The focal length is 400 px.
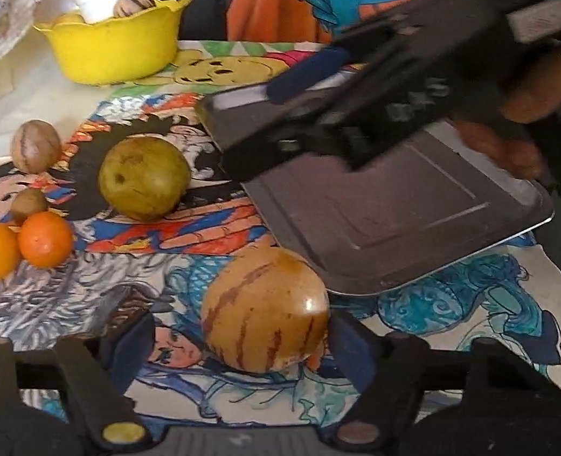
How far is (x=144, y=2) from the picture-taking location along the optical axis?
0.392 meters

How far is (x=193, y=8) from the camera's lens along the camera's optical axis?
0.761 metres

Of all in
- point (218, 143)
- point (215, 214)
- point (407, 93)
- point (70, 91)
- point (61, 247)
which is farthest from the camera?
point (70, 91)

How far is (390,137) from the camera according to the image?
0.119 meters

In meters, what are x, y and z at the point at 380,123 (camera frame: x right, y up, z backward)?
(0.031, 0.032, -0.118)

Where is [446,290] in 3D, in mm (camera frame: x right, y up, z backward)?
(88, -33, -197)

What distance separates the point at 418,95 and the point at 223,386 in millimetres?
131

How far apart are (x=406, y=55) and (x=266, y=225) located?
0.424 feet

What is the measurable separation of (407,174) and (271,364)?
0.196 meters

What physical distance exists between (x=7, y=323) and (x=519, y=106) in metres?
0.264

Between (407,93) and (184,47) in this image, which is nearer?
(407,93)

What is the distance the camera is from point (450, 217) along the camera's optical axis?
0.249m

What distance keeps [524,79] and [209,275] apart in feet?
0.590

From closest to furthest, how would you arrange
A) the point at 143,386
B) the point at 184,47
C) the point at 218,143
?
the point at 143,386, the point at 218,143, the point at 184,47

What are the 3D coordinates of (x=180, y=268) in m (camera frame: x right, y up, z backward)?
(-0.054, -0.022, -0.209)

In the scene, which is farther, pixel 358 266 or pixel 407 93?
pixel 358 266

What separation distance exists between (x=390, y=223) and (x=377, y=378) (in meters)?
0.177

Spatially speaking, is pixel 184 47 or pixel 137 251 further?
pixel 184 47

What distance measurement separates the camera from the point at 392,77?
117 mm

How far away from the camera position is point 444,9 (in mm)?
143

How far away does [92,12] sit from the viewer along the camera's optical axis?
406 millimetres

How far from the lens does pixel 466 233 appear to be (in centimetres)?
23.3

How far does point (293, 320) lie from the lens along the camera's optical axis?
142 mm
